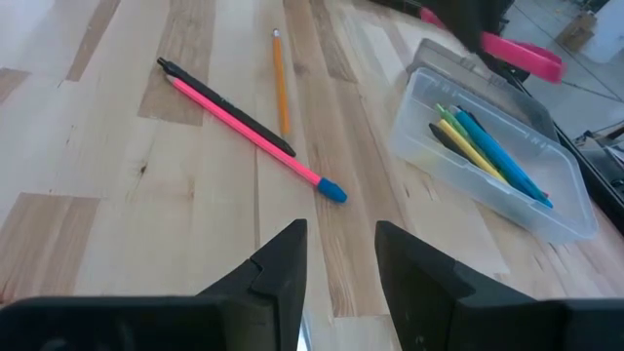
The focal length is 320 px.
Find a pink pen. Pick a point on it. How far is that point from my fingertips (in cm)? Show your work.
Where the fingertips would meet: pixel (344, 232), depth ≈ 10.9 cm
Pink pen: pixel (326, 185), depth ≈ 24.8 cm
Forward = object depth - fingertip depth = 24.8 - 10.9 = 13.9 cm
Right of the fingertips ≈ -0.1 cm
Down from the fingertips ≈ -1.3 cm
Distance = √(forward² + right² + down²) = √(13.9² + (-0.1)² + (-1.3)²) = 14.0 cm
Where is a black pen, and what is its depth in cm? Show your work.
Pixel: (172, 68)
Edges: (157, 59), (295, 152)
Size in the image = √((295 - 157)² + (152 - 59)²) = 166 px
Physical size ≈ 14.4 cm
Depth = focal length · physical size / size in the image = 320 · 14.4 / 166 = 27.8 cm
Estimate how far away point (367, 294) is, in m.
0.21
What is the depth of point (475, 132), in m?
0.34
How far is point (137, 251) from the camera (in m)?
0.18
